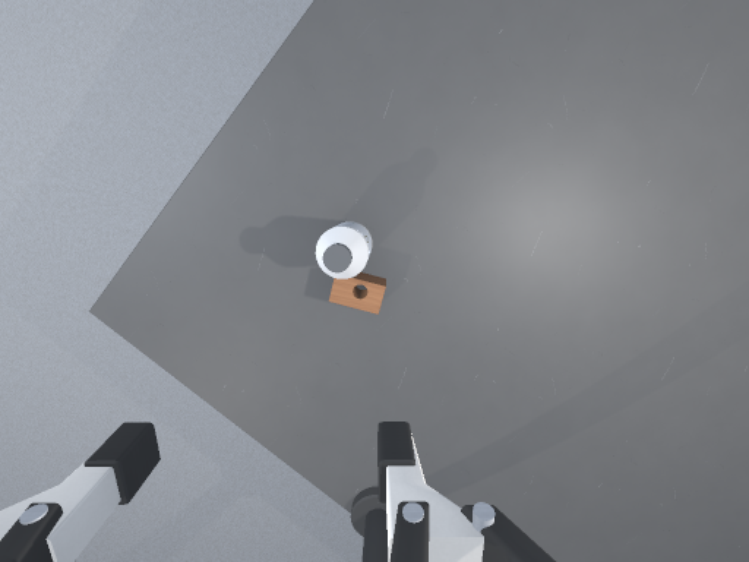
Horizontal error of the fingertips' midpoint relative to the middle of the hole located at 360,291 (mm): 49
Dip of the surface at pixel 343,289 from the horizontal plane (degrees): 0
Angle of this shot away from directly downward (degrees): 13
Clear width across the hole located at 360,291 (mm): 20
